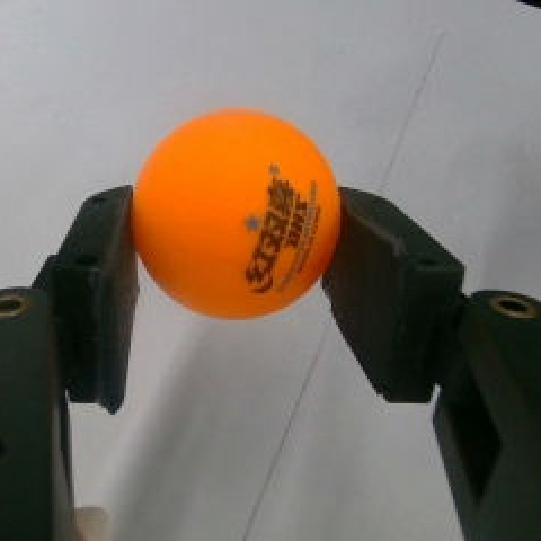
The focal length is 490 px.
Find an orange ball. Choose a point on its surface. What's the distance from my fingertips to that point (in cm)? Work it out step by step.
Where the fingertips would meet: at (221, 249), depth ≈ 10.8 cm
Orange ball: at (235, 208), depth ≈ 7.1 cm
Forward = object depth − fingertip depth = 7.1 − 10.8 = -3.7 cm
Right of the fingertips ≈ 0.0 cm
Down from the fingertips ≈ -0.4 cm
Straight-line distance = √(forward² + right² + down²) = √((-3.7)² + 0.0² + (-0.4)²) = 3.7 cm
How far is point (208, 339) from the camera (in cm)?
16.4
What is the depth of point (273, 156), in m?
0.07
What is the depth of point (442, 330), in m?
0.08
